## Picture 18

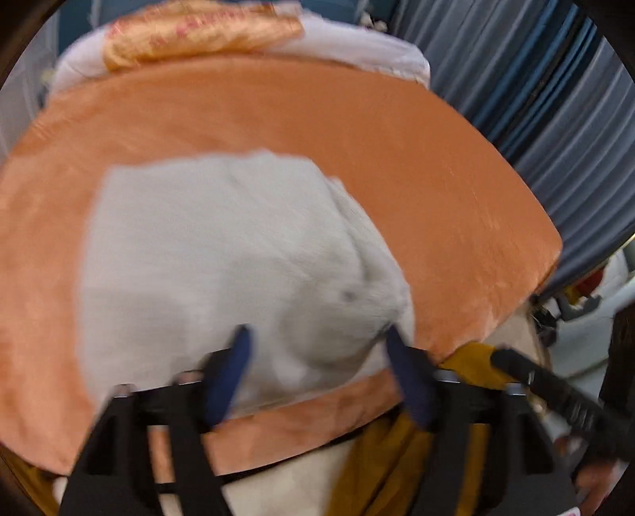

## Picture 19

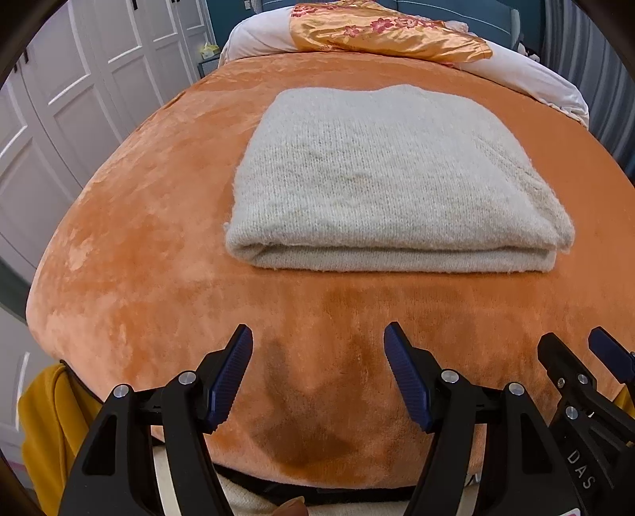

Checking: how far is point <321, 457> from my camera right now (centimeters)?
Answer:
around 10 centimeters
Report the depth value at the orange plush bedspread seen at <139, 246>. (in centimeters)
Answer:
around 19 centimeters
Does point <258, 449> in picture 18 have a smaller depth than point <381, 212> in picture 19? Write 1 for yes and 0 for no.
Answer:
0
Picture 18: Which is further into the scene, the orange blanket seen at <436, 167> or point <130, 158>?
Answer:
the orange blanket seen at <436, 167>
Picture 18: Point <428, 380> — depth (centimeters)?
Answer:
around 7 centimeters
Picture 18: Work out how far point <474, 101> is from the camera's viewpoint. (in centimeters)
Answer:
around 100 centimeters
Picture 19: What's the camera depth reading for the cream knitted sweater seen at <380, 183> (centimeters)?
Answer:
around 13 centimeters
